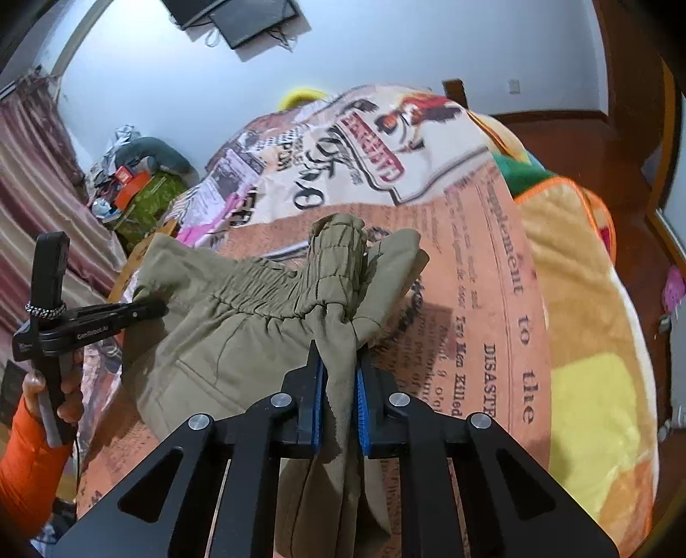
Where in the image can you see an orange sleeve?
(25, 447)

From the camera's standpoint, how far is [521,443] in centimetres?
11.3

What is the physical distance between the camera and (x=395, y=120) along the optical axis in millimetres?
377

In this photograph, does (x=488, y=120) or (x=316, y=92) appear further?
(x=316, y=92)

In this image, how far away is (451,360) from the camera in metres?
0.166

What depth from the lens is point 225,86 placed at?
1.090m

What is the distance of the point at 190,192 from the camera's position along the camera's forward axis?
3.303 feet

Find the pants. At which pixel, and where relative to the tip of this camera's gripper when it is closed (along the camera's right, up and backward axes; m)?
[223, 326], offset (-0.088, 0.005, -0.062)

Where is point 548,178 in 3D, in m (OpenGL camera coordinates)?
(0.231, 0.116, -0.200)

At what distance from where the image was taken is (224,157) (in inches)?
25.85

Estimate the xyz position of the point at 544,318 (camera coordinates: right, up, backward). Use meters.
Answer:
(0.160, -0.025, -0.154)

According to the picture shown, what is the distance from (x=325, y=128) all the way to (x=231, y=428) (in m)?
0.585

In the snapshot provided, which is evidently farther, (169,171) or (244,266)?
(169,171)

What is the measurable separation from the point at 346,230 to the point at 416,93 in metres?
0.440

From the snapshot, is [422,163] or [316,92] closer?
[422,163]

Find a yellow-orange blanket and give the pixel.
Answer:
(591, 343)

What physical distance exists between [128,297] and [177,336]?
409 millimetres

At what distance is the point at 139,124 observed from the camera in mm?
1165

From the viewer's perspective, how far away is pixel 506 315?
0.562 feet
